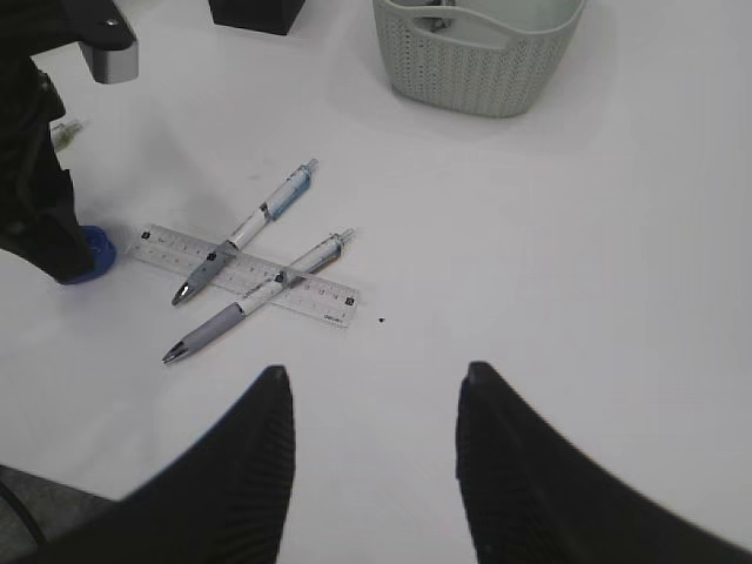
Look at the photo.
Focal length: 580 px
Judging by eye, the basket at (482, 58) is 41 cm from the camera.
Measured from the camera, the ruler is 37 cm away.
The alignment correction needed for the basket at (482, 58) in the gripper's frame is 8 cm right and 3 cm up.
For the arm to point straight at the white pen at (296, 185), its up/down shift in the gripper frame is 5 cm down.
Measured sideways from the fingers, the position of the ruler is 3 cm left.
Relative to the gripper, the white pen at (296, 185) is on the left.
